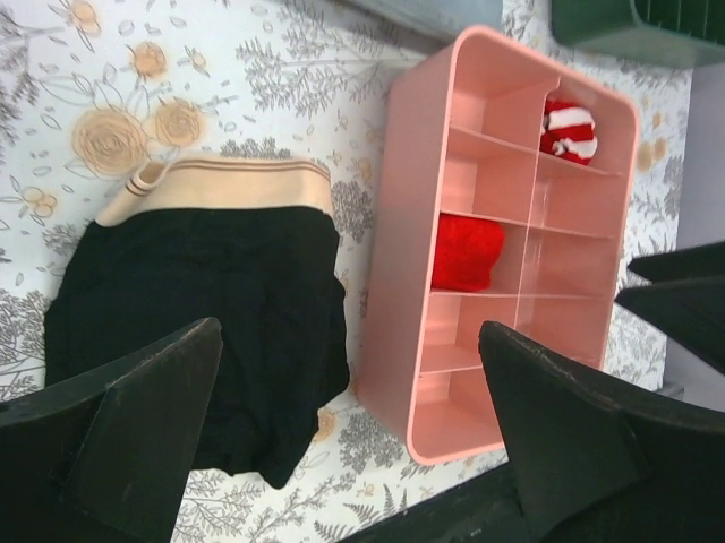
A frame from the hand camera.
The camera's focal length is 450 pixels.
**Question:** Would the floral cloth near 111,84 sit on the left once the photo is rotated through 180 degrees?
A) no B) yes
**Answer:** A

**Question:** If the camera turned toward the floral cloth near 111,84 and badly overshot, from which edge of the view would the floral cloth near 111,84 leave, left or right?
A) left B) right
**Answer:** B

